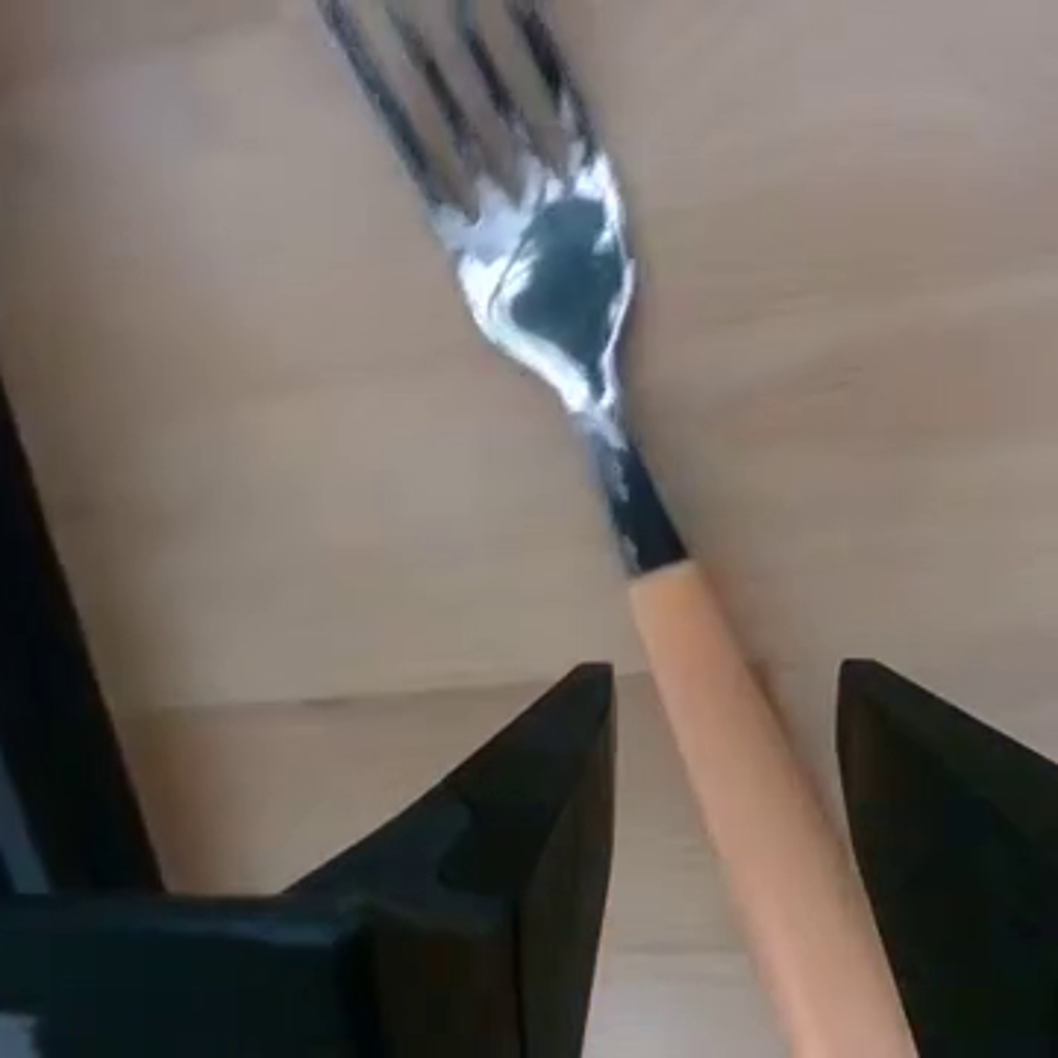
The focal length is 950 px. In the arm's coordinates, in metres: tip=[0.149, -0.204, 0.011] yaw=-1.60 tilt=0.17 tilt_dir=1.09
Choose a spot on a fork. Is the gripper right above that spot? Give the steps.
Fork: at (615, 442)
Going straight down, the gripper lands at: (719, 651)
Gap right in the picture ≈ -0.014 m
Gap up in the picture ≈ 0.026 m
Picture right, in the arm's axes = (cos(yaw), sin(yaw)) = (cos(-1.60), sin(-1.60)) = (-0.029, -1.000)
Picture up, in the arm's axes = (-sin(yaw), cos(yaw)) = (1.000, -0.029)
Move = gap right * picture right + gap up * picture up = -0.014 * (-0.029, -1.000) + 0.026 * (1.000, -0.029) = (0.026, 0.013) m
Target = tip + move = (0.149, -0.204) + (0.026, 0.013) = (0.175, -0.191) m
Length of the move = sqrt(0.026^2 + 0.013^2) = 0.029 m
Lined up (within 0.02 m)? 0.029 >= 0.02, so no
